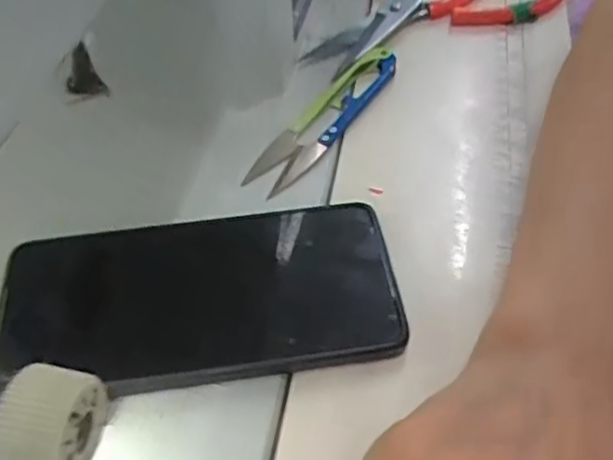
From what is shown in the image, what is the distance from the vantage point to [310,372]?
0.252 m

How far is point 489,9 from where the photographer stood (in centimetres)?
40.5

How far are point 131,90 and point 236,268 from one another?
0.437 ft

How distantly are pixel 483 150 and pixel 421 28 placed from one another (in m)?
0.117

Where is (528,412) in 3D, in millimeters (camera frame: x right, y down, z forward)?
(65, 54, 189)

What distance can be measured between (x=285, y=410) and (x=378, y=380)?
3.8 cm

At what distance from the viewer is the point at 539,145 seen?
30.8 centimetres

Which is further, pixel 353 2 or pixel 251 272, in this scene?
pixel 353 2

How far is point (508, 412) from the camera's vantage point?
0.188 meters

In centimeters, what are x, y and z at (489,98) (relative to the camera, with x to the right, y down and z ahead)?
(10.1, -7.3, 35.6)

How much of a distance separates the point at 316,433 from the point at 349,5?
27.1 cm

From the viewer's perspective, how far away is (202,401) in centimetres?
25.0

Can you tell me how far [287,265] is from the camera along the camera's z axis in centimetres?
28.5

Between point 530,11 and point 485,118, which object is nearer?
point 485,118

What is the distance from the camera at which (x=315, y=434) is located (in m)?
0.238

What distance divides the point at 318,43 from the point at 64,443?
312 millimetres

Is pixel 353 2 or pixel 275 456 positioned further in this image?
pixel 353 2

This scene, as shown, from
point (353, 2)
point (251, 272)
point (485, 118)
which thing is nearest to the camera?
point (251, 272)

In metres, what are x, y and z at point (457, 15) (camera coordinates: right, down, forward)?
(0.094, -0.134, 0.401)

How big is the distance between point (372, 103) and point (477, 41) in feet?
0.276

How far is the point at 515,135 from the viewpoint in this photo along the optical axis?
33.2cm

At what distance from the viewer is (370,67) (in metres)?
0.358

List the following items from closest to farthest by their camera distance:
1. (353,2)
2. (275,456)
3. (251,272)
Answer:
(275,456)
(251,272)
(353,2)
